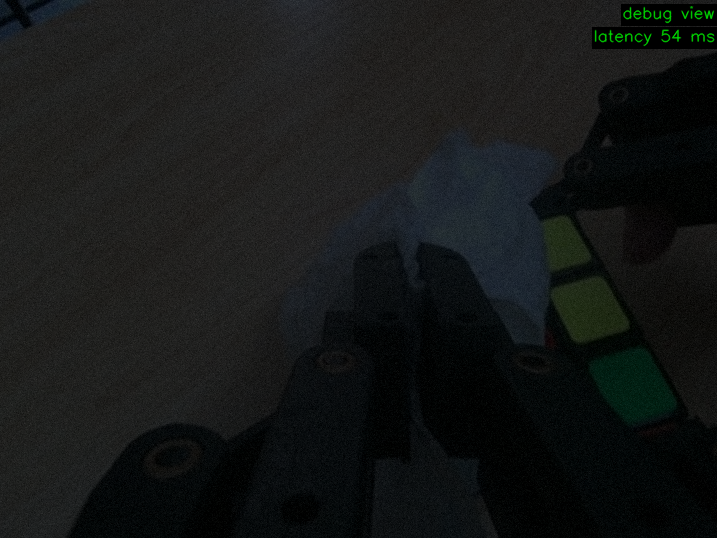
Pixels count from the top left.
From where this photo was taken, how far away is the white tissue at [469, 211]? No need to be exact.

11 centimeters

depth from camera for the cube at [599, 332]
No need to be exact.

11 centimeters

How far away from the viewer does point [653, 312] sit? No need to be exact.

21 centimeters

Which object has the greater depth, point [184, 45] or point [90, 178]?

point [184, 45]

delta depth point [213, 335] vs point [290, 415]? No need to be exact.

14 centimeters

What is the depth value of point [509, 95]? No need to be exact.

28 centimeters

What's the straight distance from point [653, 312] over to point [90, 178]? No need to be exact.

27 centimeters

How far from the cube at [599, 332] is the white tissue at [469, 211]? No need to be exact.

4 centimeters

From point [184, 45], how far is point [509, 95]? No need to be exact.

20 centimeters

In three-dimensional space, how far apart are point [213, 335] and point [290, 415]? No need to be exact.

15 centimeters

